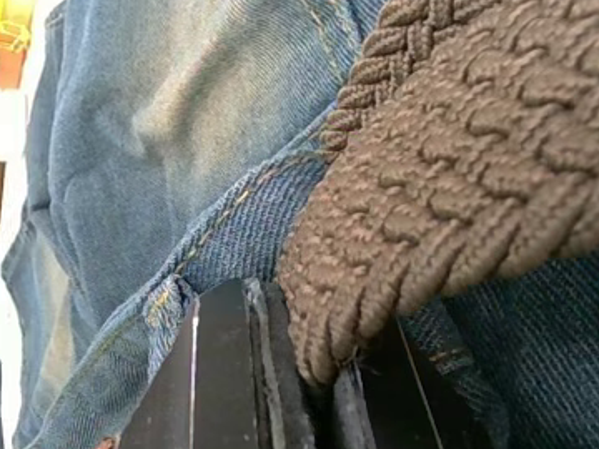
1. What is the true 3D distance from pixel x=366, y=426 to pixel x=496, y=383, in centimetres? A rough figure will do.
I get 4 centimetres.
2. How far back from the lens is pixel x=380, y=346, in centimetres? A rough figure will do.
Approximately 7 centimetres.
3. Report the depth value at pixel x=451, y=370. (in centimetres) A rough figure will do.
It's roughly 9 centimetres from the lens.
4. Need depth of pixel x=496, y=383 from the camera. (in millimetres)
The depth is 89 millimetres.
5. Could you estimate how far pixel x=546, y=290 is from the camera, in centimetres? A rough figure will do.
The depth is 8 centimetres.
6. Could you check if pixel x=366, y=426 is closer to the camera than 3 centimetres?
No.
